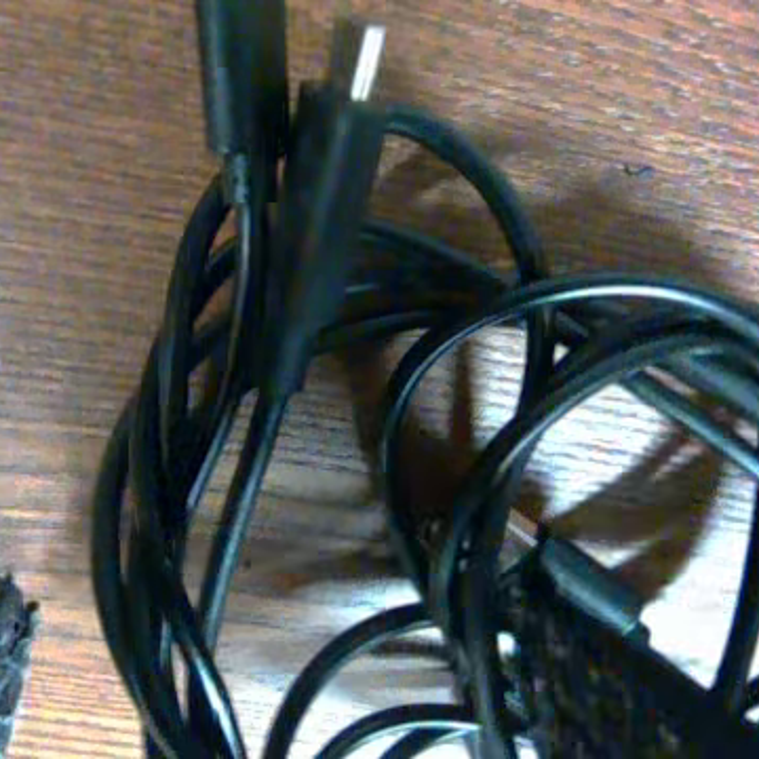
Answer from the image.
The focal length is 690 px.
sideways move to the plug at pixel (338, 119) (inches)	right: 0.2
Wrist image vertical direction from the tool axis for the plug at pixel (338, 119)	up
